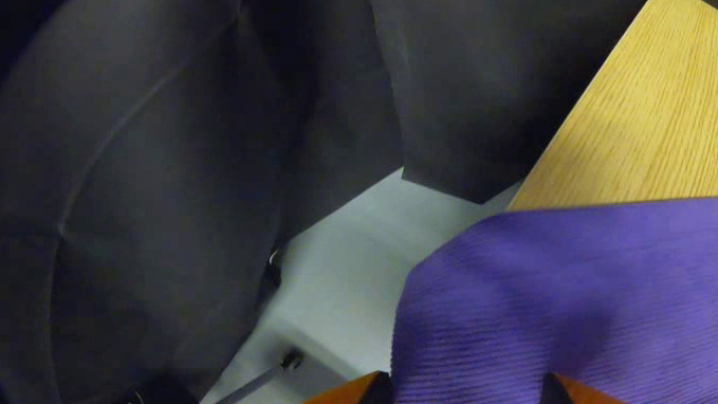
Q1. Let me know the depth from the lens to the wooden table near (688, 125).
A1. roughly 143 millimetres

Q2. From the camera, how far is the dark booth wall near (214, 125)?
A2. roughly 427 millimetres

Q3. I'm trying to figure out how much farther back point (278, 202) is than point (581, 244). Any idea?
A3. roughly 537 millimetres

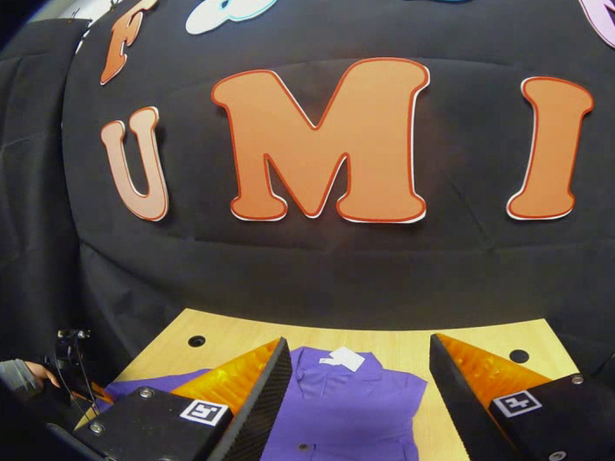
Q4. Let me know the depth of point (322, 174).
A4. roughly 449 millimetres

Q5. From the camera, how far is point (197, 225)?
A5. roughly 597 millimetres

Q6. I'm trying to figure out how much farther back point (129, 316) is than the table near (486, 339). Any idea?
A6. roughly 249 millimetres

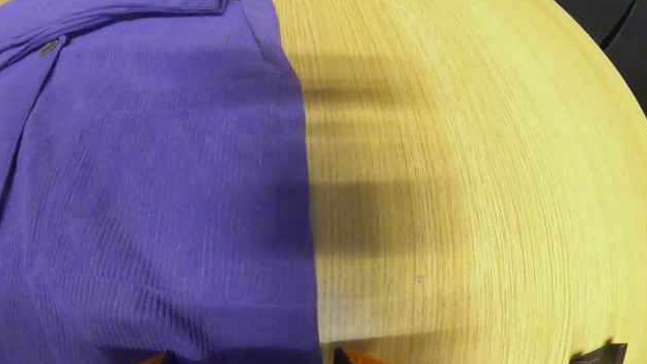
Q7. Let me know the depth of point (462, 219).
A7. roughly 164 millimetres

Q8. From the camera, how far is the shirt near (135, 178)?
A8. roughly 148 millimetres

